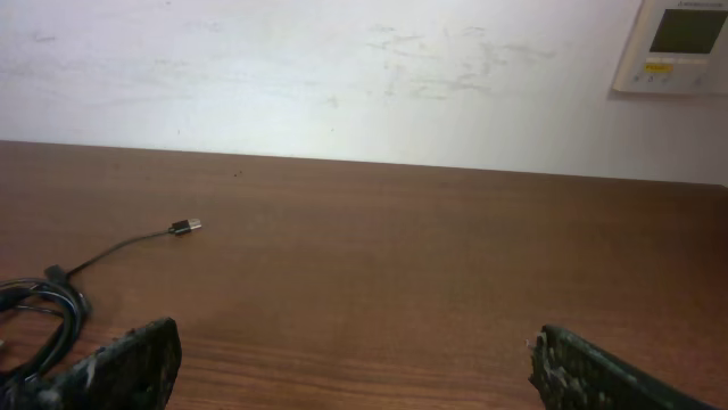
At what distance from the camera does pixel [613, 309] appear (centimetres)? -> Around 34.5 centimetres
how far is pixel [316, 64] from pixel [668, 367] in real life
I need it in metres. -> Around 0.534 metres
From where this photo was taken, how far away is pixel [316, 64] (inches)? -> Around 22.0 inches
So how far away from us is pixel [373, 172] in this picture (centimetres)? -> Around 59.1 centimetres
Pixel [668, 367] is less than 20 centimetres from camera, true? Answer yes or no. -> No
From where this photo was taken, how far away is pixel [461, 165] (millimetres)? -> Around 621 millimetres
